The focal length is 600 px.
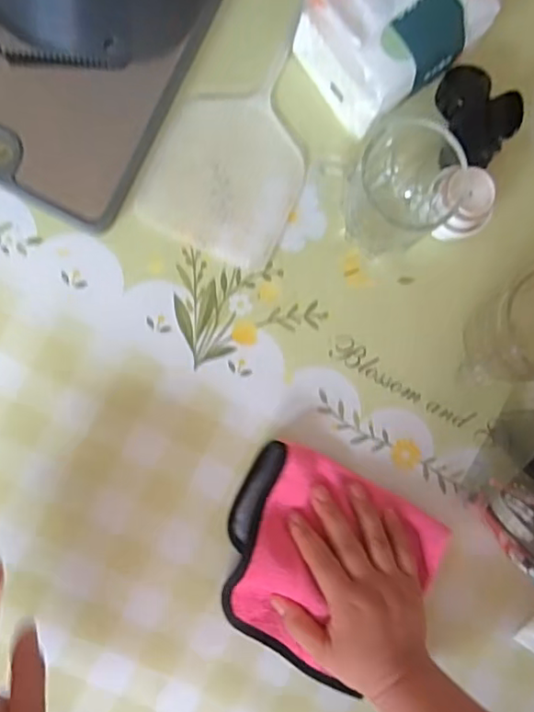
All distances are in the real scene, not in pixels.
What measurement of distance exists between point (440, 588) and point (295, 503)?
0.515 feet

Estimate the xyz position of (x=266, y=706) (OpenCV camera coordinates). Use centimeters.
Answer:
(-0.1, 28.6, 44.9)

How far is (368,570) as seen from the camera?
435 millimetres

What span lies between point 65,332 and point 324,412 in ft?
0.698

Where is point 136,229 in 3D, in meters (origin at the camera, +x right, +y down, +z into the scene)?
(-0.101, -0.094, 0.489)

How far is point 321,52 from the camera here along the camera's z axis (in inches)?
19.36

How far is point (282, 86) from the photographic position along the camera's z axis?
1.702ft

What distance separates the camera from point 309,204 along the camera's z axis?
0.506 metres

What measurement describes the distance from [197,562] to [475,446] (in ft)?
0.830

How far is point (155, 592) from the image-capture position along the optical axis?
44.9 cm

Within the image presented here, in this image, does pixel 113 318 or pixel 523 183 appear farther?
pixel 523 183

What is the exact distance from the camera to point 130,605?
1.459ft

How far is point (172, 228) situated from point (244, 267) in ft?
0.208

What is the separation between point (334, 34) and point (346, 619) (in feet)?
1.386

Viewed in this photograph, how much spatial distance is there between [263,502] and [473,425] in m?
0.196

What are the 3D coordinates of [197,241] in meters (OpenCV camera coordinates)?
(-0.055, -0.087, 0.496)

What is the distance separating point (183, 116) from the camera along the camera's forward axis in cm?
51.1

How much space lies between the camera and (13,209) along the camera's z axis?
48.0 centimetres

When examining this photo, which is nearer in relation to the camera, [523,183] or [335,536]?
[335,536]

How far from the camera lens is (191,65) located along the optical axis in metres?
0.517
